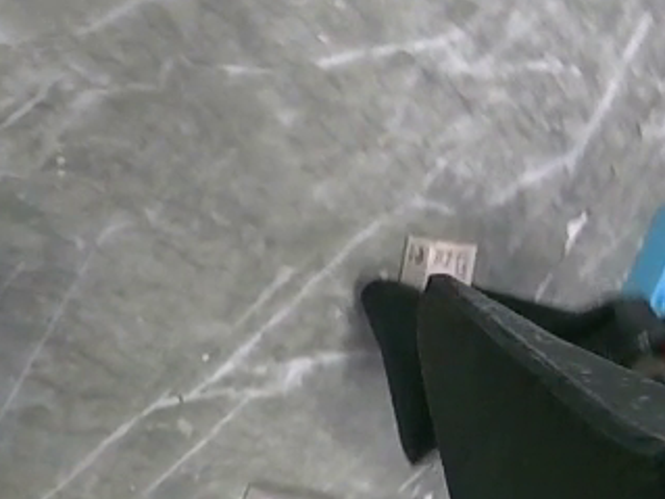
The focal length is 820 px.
the surface at <380, 122> vs the surface at <186, 174>, which is further away
The surface at <380, 122>
Does the surface at <359, 320> lie farther from the camera than the surface at <109, 295>?
Yes
What's the distance from my viewpoint to the surface at <392, 343>? Measure in inches.
Roughly 14 in
Depth to the surface at <105, 479>, please. Measure in inches.
Roughly 12 in
